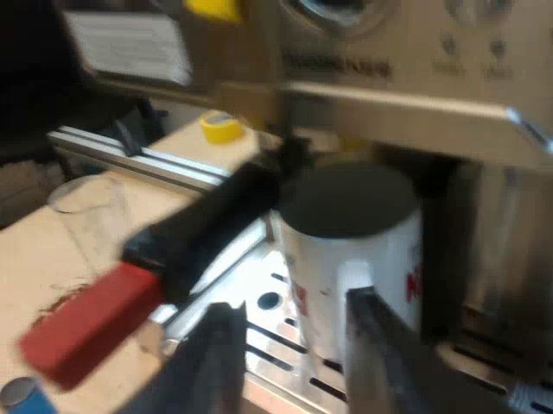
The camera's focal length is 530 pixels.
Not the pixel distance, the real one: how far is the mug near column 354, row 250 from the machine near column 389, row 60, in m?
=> approximately 0.120 meters
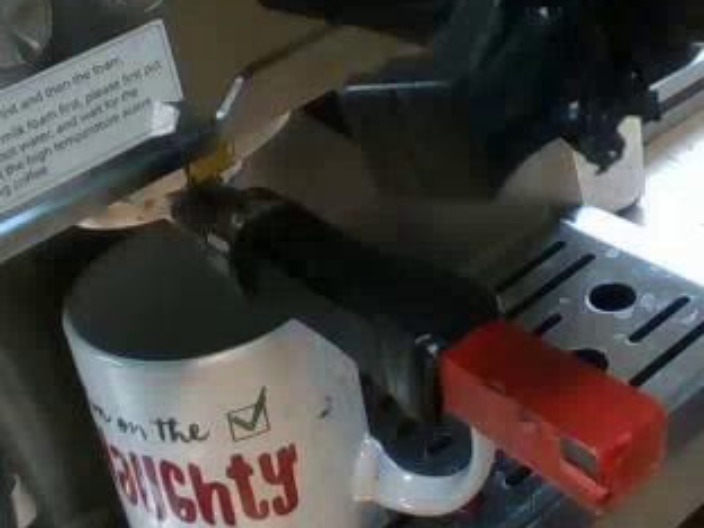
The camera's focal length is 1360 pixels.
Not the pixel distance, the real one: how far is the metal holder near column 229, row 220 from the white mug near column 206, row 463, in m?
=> approximately 0.088 meters
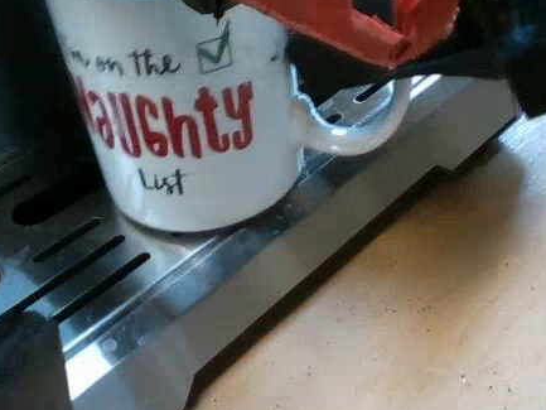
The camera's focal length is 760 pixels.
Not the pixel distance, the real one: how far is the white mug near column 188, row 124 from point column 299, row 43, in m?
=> approximately 0.047 meters
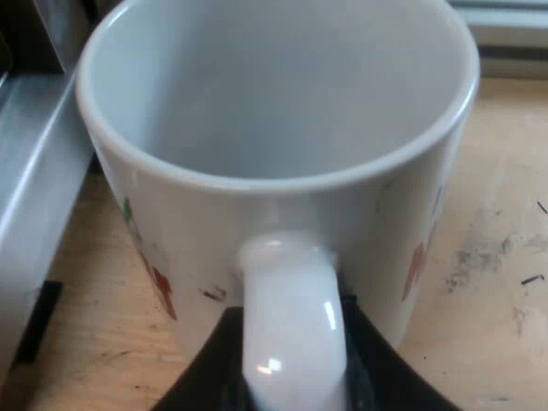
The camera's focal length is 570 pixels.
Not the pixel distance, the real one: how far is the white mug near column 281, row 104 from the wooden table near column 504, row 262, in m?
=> approximately 0.118 meters
